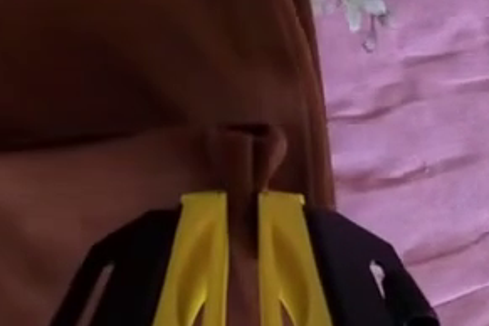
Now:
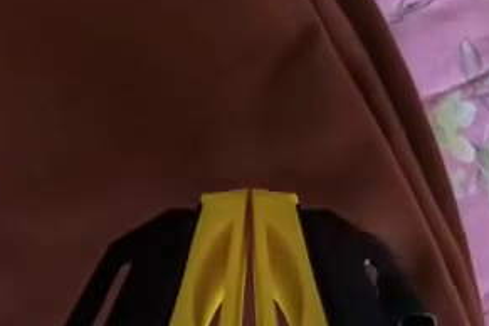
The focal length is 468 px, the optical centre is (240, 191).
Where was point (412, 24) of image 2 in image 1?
out of view
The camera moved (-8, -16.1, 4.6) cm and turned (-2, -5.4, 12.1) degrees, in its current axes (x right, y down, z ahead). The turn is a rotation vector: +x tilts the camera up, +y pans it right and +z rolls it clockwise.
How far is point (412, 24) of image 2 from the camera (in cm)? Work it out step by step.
Same point in image 1: out of view, so can't triangulate
Depth ≈ 27.6 cm
